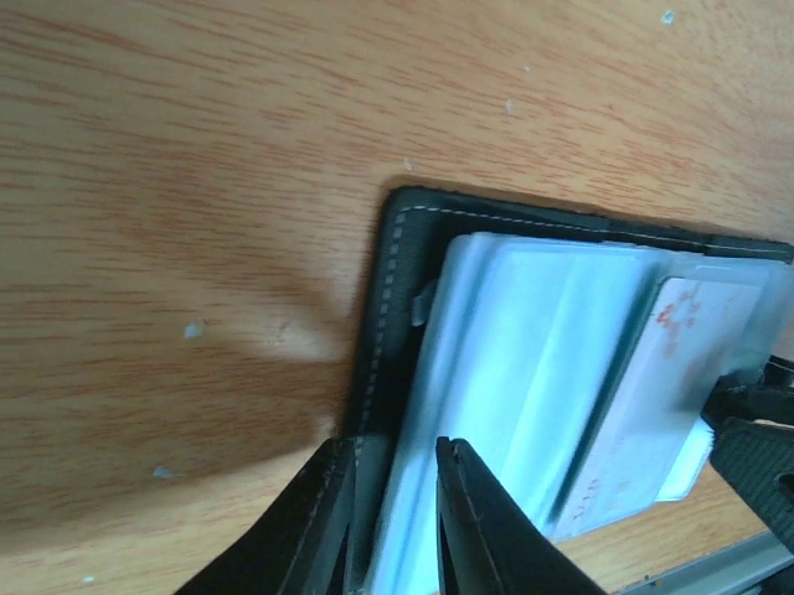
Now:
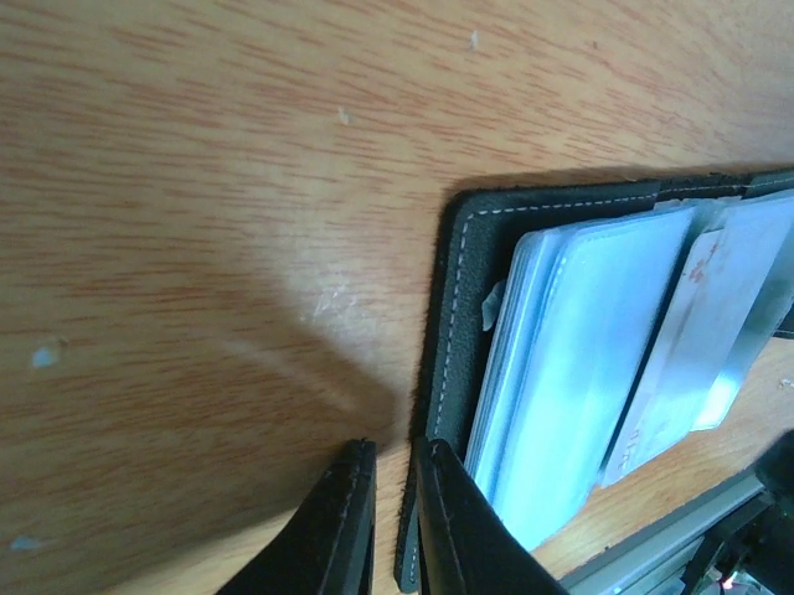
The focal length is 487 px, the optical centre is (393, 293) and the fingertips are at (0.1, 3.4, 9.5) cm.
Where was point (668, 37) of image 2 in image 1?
[676, 97]
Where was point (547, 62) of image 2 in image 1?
[569, 121]
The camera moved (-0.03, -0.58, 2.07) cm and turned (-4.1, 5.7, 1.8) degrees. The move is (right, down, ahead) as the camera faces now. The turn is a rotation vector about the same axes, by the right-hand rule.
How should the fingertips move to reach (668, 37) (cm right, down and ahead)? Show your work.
In image 1: (676, 97)
Lens distortion: small
Without the rotation = (676, 97) rotated by (4.1, -5.7, -1.8) degrees = (616, 58)
Disparity in x = 616 - 668 = -52 px
Pixels from centre = 616 - 393 = 223 px
Depth = (focal length · move right - pixels from centre · move ahead) / disparity = (487 · (-0.03) - 223 · 2.07) / (-52) = (-14.61 - 461.61) / (-52) = -476.22 / (-52) = 9.2 cm
Right of the camera = (x - centre x) · depth / focal length = (668 - 393) · 9.2 / 487 = 5.2 cm
Down from the camera = (y - centre y) · depth / focal length = (37 - 293) · 9.2 / 487 = -4.8 cm
From the fingertips = (right, down, depth) - fingertips = (5.2, -4.8, 9.2) - (0.1, 3.4, 9.5) = (5.1, -8.2, -0.3) cm
Between the fingers? no
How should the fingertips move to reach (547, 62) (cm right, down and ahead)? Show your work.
In image 1: (569, 121)
Lens distortion: small
Without the rotation = (569, 121) rotated by (4.1, -5.7, -1.8) degrees = (514, 82)
Disparity in x = 514 - 547 = -33 px
Pixels from centre = 514 - 393 = 121 px
Depth = (focal length · move right - pixels from centre · move ahead) / disparity = (487 · (-0.03) - 121 · 2.07) / (-33) = (-14.61 - 250.47) / (-33) = -265.08 / (-33) = 8.0 cm
Right of the camera = (x - centre x) · depth / focal length = (547 - 393) · 8.0 / 487 = 2.5 cm
Down from the camera = (y - centre y) · depth / focal length = (62 - 293) · 8.0 / 487 = -3.8 cm
From the fingertips = (right, down, depth) - fingertips = (2.5, -3.8, 8.0) - (0.1, 3.4, 9.5) = (2.4, -7.2, -1.5) cm
Between the fingers? no
